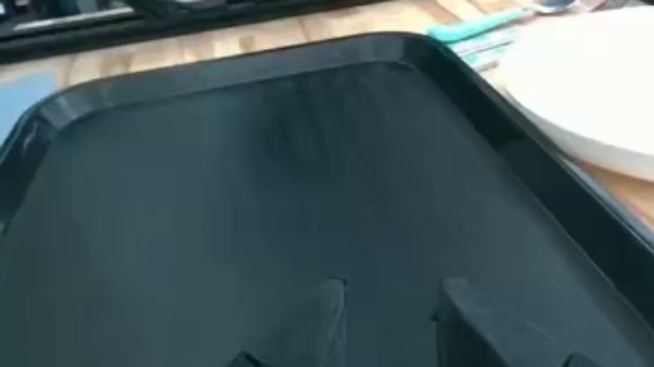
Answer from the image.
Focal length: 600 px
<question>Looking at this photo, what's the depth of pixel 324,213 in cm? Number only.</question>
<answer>35.8</answer>
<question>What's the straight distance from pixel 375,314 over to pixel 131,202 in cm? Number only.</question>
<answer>19.8</answer>
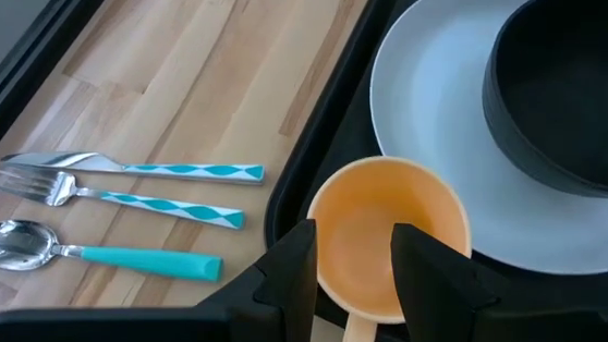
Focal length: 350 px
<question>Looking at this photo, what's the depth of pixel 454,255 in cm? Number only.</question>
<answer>7.8</answer>
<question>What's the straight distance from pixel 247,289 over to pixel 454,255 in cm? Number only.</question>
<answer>4.6</answer>
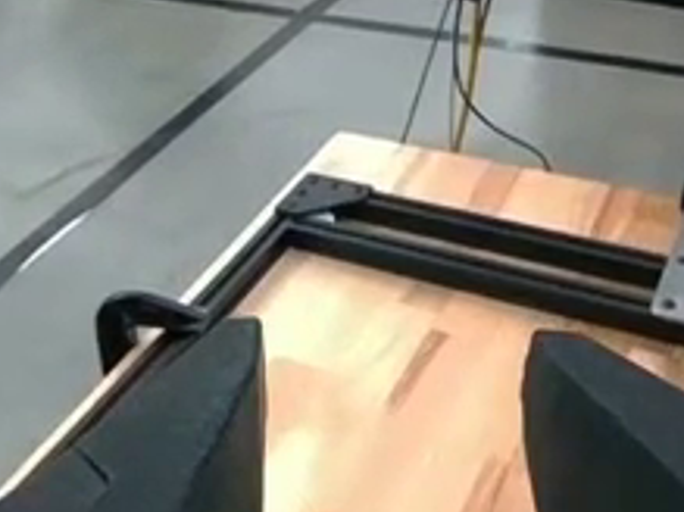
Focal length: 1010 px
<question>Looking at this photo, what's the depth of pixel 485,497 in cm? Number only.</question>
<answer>60.1</answer>
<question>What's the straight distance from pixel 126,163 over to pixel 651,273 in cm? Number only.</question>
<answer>200.4</answer>
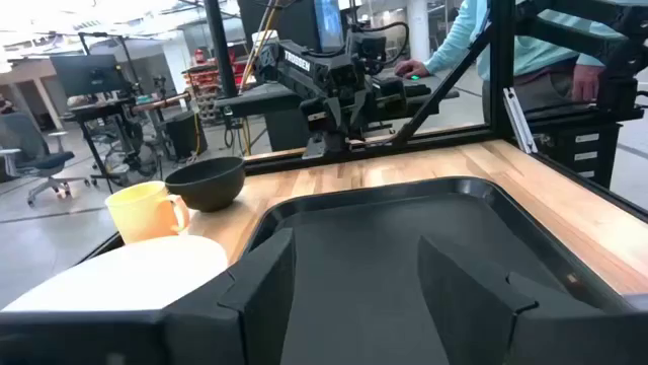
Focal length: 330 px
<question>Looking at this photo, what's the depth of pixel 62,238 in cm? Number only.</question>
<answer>266.4</answer>
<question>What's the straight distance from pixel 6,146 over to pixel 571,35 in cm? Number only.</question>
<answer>512.7</answer>
